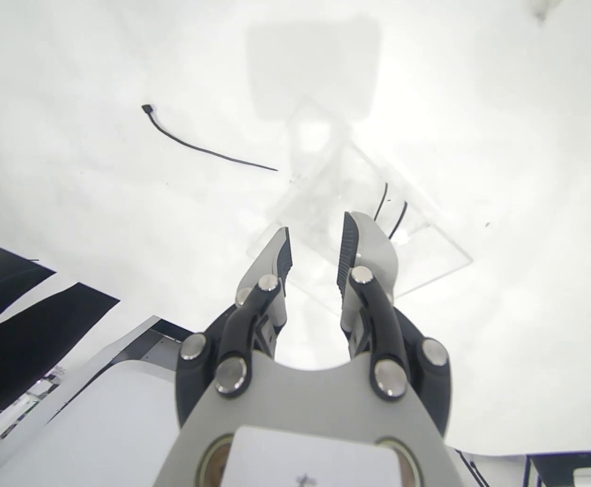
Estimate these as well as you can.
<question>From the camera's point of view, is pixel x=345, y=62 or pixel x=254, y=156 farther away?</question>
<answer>pixel x=254, y=156</answer>
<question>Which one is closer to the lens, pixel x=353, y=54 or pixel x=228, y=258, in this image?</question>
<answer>pixel x=353, y=54</answer>
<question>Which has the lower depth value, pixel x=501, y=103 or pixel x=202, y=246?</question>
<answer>pixel x=501, y=103</answer>
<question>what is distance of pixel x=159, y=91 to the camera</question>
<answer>13.0 cm</answer>
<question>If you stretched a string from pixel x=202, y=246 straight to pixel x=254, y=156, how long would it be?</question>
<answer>11.0 cm</answer>
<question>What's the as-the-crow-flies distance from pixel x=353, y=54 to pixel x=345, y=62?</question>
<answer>0.5 cm</answer>
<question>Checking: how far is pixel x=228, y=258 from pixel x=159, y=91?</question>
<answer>13.7 cm</answer>
